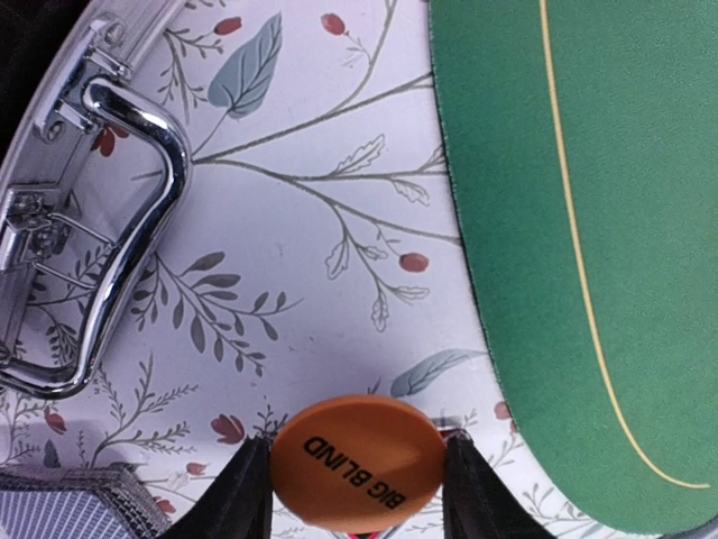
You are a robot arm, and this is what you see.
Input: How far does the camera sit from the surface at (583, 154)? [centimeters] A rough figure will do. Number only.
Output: 10
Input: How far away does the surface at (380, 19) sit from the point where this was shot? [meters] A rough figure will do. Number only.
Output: 0.09
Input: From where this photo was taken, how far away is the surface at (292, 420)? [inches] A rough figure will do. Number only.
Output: 4
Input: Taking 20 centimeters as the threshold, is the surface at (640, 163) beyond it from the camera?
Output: No.
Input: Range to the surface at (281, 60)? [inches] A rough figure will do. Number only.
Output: 4
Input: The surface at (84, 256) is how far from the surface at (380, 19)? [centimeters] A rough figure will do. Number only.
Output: 12
